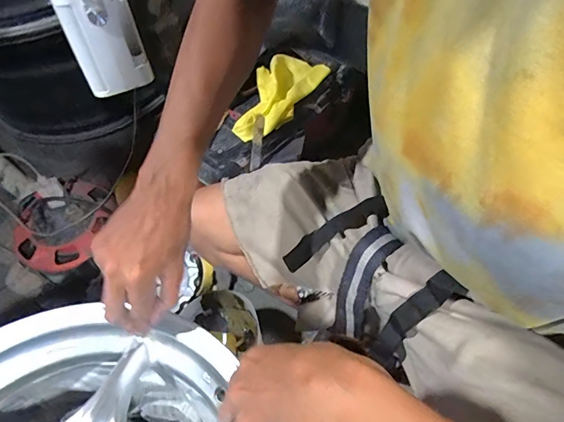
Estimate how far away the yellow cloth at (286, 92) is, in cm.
78.5
